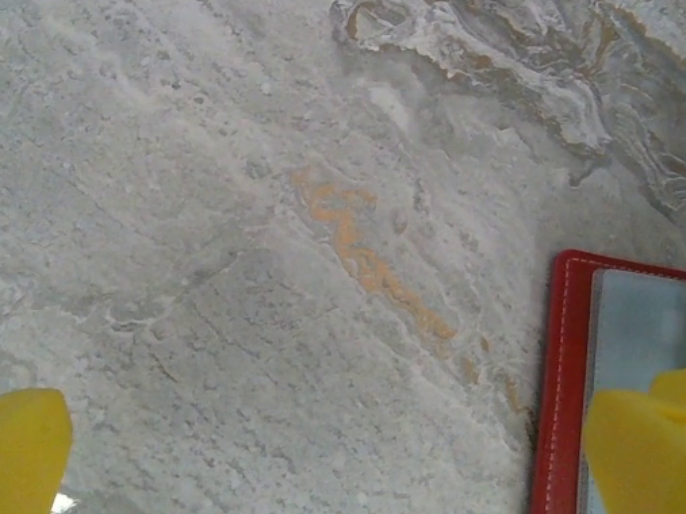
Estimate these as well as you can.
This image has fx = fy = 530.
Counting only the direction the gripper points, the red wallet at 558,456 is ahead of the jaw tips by 4.7 cm.
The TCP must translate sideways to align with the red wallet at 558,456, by 7.2 cm to the right.
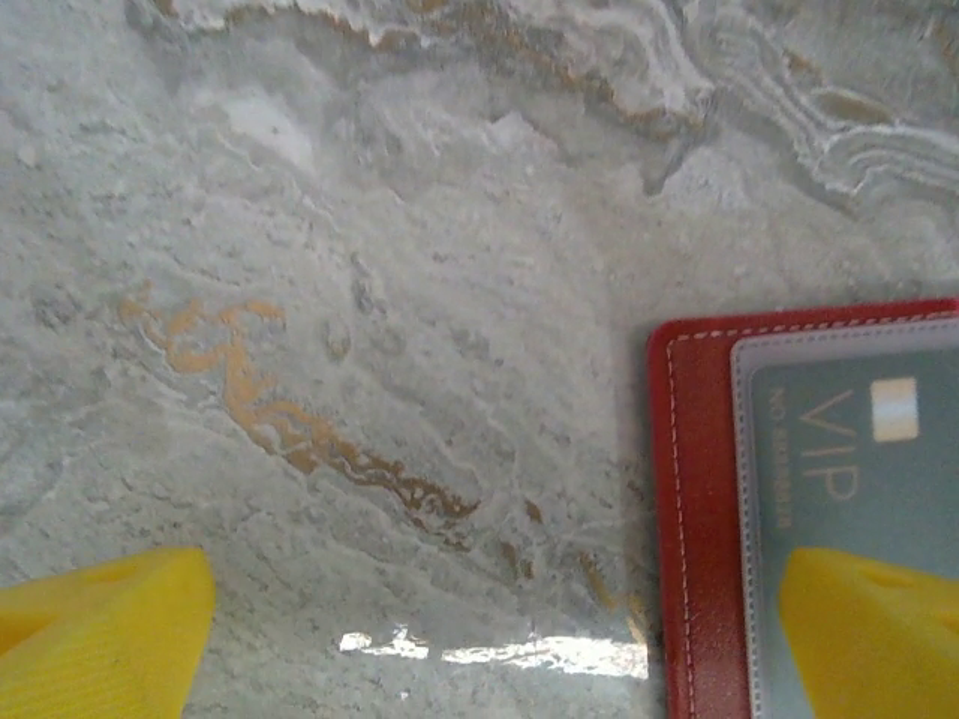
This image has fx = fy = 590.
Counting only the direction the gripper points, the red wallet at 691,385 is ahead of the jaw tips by 2.5 cm.
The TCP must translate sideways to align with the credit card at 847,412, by 6.3 cm to the right.
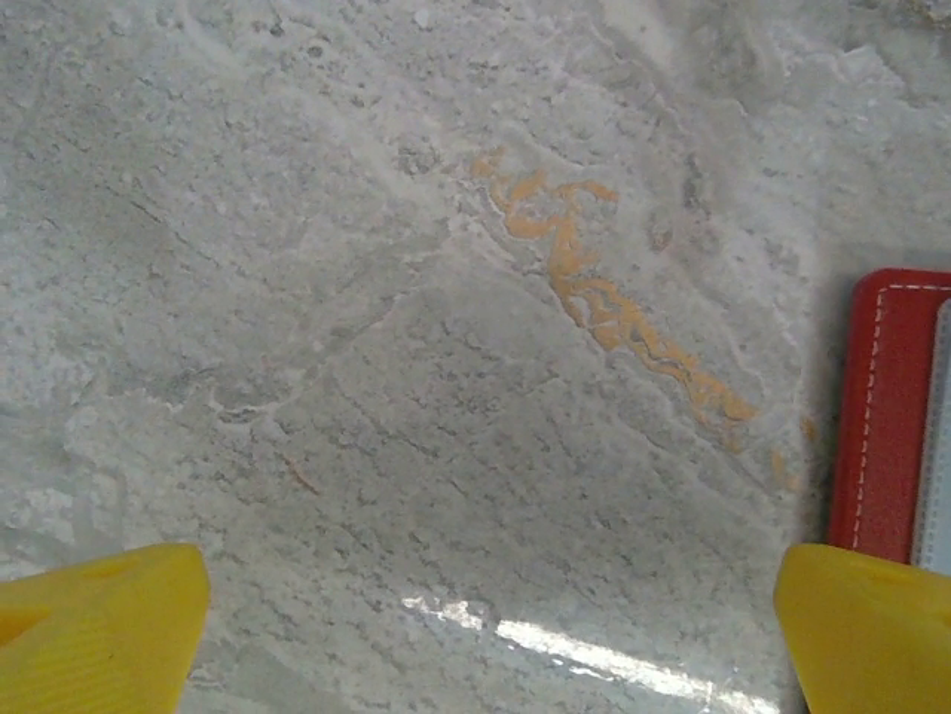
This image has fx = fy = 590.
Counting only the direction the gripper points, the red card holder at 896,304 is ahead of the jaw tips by 3.0 cm.
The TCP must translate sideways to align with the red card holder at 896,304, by 7.3 cm to the right.
